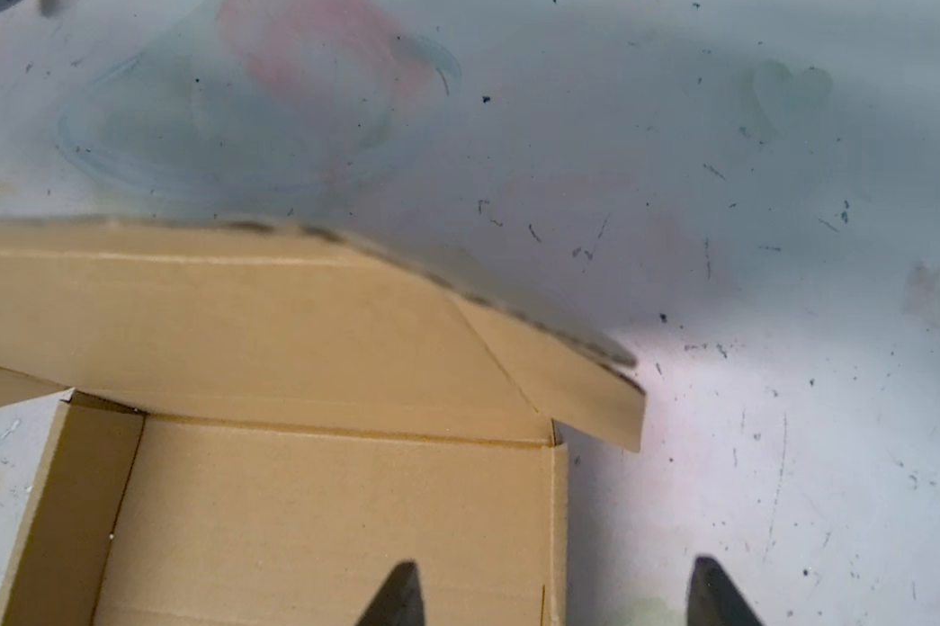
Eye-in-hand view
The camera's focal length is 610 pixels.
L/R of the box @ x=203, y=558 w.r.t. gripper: left
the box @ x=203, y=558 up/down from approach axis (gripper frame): 14.5 centimeters down
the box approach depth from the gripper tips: 11.8 centimeters
